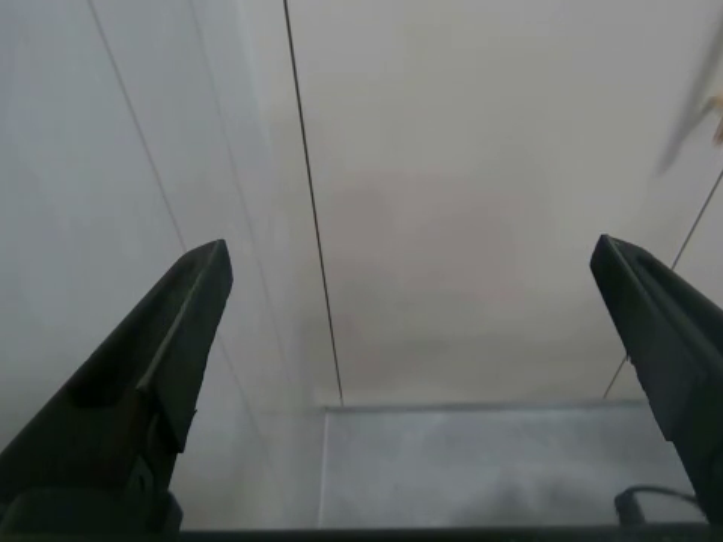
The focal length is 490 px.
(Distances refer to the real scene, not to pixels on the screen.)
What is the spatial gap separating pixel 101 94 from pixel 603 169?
415 millimetres

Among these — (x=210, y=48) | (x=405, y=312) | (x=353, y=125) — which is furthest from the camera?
(x=405, y=312)

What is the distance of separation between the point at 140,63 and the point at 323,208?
0.27 meters

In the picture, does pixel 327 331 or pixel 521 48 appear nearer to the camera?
pixel 521 48

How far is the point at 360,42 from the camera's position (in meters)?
0.37

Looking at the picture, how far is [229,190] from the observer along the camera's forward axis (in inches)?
13.02

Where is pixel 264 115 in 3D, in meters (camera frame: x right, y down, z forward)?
(-0.080, -0.128, 0.406)

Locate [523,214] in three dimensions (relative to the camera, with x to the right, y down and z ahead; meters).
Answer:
(0.162, -0.057, 0.485)

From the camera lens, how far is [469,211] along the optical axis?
1.581 feet

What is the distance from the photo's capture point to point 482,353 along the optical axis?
646mm

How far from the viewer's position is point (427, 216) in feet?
1.60

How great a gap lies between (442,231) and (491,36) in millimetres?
191

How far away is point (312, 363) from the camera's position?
0.66 metres

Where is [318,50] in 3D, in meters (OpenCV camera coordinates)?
(-0.032, -0.167, 0.371)

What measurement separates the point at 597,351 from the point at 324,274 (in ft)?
1.26

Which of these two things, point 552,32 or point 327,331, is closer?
point 552,32

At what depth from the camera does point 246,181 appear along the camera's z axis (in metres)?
0.36

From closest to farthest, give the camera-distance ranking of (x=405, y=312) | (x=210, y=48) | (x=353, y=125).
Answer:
(x=210, y=48)
(x=353, y=125)
(x=405, y=312)

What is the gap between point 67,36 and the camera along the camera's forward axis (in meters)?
0.17

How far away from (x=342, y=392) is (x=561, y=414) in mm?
363

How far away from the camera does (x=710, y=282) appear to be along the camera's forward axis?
0.55 m

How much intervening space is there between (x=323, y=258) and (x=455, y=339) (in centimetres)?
21.6
